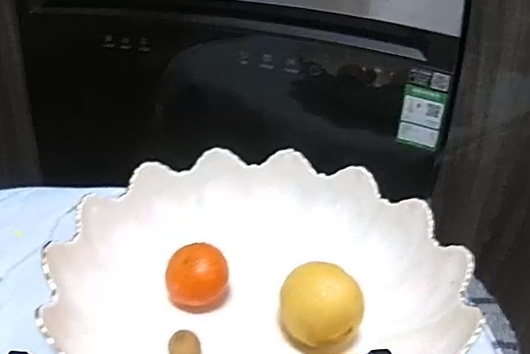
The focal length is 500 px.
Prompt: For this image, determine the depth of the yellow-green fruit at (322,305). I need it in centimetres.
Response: 29.7

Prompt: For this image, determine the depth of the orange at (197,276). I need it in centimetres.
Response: 34.0

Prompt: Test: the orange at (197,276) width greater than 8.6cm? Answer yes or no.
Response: No.

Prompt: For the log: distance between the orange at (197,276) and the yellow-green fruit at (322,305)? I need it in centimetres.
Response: 8.9

